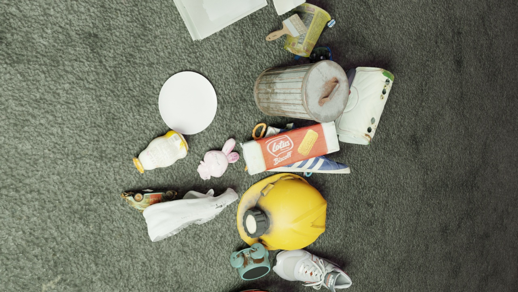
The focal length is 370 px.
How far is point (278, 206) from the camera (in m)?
0.87
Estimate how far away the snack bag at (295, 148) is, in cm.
86.7
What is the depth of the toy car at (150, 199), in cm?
76.5
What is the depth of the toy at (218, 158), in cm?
84.7
